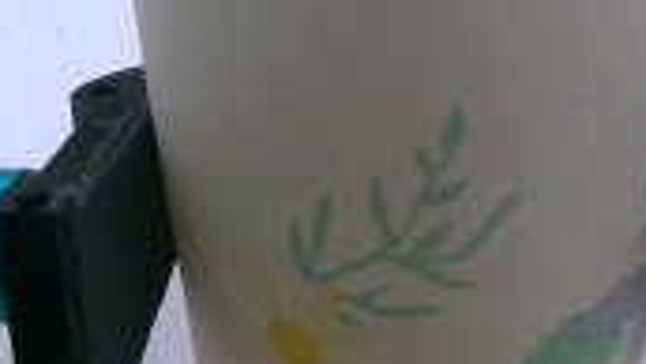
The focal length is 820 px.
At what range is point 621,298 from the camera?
0.239 feet

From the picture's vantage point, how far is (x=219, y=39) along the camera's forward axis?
0.062 meters

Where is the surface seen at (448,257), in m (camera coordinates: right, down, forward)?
(0.010, 0.006, 0.065)

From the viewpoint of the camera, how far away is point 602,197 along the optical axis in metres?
0.063

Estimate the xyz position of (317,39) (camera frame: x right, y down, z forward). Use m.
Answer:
(0.000, -0.010, 0.057)

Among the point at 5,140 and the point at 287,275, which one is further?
the point at 5,140

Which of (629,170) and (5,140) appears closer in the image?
(629,170)

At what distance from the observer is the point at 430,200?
62 mm

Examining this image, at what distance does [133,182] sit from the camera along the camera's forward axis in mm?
82

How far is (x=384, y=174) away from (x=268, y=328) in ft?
0.078

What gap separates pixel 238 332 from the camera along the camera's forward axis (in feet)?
0.270

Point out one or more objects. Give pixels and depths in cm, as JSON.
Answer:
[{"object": "paper cup", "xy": [448, 174], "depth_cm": 6.0}]

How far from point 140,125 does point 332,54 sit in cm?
3.4

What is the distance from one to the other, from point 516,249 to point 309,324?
0.067 feet

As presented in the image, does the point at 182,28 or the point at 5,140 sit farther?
the point at 5,140

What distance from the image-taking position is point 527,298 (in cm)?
6.8

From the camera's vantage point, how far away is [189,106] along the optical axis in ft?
0.229

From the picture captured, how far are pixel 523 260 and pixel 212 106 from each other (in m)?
0.028
